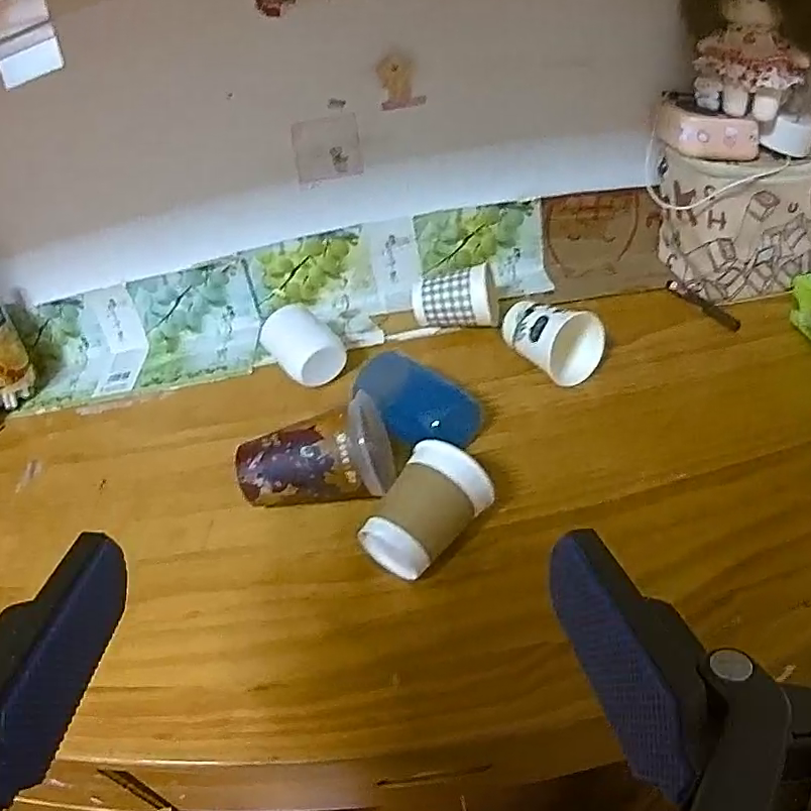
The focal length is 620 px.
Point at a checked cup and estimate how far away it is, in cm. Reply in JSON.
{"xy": [453, 296], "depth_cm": 65.2}
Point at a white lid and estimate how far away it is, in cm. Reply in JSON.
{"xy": [401, 549], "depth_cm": 39.7}
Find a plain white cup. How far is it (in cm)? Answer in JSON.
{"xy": [304, 344], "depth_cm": 63.3}
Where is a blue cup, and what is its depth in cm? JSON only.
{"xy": [423, 407], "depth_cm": 51.4}
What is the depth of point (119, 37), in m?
0.582
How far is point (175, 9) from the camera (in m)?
0.569
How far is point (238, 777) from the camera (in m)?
0.359
